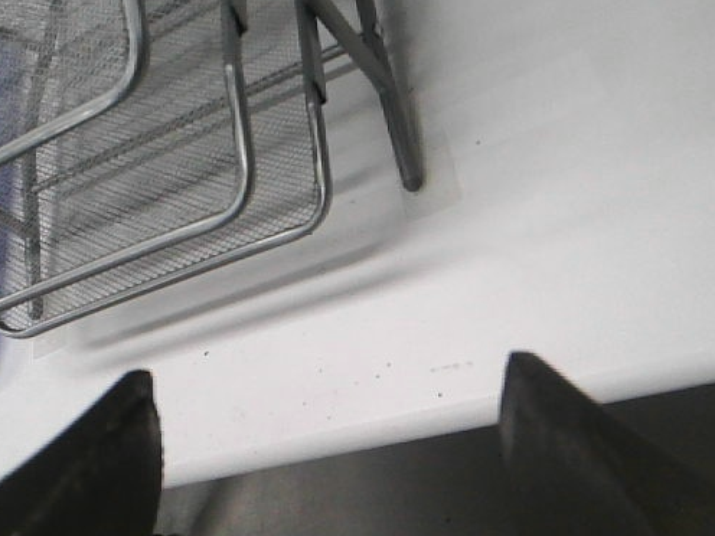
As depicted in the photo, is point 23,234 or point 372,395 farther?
point 23,234

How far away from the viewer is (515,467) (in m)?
0.11

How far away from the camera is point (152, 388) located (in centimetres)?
10.4

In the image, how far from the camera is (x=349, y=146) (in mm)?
386

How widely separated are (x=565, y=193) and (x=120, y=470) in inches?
10.38

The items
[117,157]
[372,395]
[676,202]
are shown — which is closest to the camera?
[676,202]

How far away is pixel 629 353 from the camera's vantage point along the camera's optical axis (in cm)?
29.0

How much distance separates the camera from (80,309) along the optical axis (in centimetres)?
39.6

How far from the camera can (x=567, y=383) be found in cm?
10.3

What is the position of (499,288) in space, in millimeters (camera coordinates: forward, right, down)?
(322, 63, 9)

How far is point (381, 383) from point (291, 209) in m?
0.10

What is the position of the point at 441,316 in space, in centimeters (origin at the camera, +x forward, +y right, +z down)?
(33.3, 3.9, 2.2)

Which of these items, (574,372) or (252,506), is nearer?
(574,372)

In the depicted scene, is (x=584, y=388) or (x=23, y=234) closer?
(x=584, y=388)

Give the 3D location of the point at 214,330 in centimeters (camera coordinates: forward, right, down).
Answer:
(40.0, -8.1, 3.5)

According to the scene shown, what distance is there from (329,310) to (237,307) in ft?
0.20

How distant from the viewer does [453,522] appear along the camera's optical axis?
115.7 cm

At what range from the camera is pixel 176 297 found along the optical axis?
1.387 ft

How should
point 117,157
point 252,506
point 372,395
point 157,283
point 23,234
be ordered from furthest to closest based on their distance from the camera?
point 252,506 > point 117,157 > point 23,234 > point 157,283 > point 372,395

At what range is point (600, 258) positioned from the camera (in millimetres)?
304

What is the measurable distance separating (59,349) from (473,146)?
301mm

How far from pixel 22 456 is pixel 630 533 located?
460 millimetres
